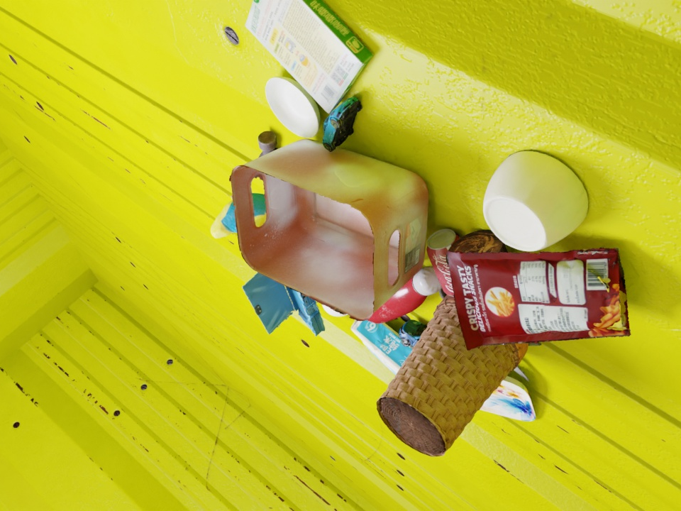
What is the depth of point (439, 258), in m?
0.929
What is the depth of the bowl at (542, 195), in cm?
74.9
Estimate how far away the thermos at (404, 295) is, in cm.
110.7
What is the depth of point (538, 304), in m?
0.764
